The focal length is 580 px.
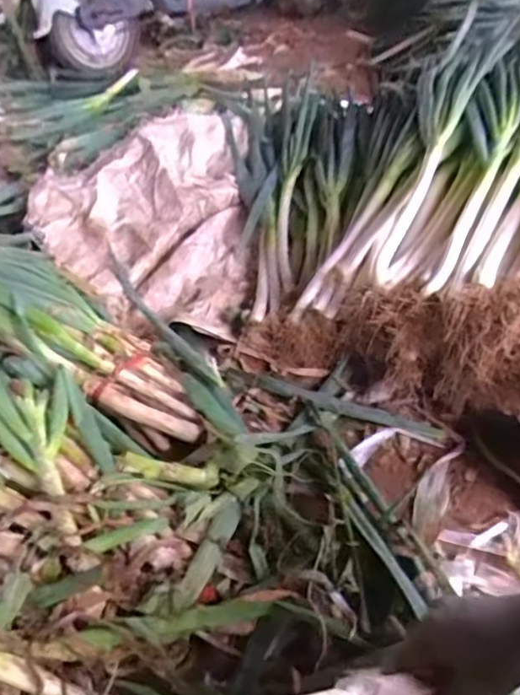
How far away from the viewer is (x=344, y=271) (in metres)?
1.072

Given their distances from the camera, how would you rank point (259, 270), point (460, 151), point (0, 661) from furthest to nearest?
1. point (259, 270)
2. point (460, 151)
3. point (0, 661)

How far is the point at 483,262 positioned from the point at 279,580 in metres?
0.602

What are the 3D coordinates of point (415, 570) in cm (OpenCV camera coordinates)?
(20.7, 29.8, 74.7)

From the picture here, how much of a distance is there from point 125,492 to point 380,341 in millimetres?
487

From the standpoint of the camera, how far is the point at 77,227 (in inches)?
54.03

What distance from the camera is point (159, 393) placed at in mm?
957

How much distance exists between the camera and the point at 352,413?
98.7 centimetres

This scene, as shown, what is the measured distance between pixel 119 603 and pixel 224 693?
6.66 inches

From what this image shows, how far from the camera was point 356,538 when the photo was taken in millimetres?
794

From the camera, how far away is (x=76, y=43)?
7.039ft

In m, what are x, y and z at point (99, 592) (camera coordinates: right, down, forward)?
(-0.198, 0.304, 0.704)

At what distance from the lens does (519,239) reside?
97.0 centimetres

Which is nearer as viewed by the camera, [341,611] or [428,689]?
[428,689]

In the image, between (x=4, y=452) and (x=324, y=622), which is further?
(x=4, y=452)

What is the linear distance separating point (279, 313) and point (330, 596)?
54.8cm

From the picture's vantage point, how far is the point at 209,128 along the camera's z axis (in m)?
1.551

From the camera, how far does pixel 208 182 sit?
145.8 centimetres

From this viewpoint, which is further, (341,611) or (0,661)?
(341,611)

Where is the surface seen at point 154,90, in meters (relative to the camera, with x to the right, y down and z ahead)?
(-0.356, -0.869, 2.027)

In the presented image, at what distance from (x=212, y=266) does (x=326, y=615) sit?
0.824m

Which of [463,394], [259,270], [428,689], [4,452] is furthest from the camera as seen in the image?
[259,270]

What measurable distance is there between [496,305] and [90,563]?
66.8cm
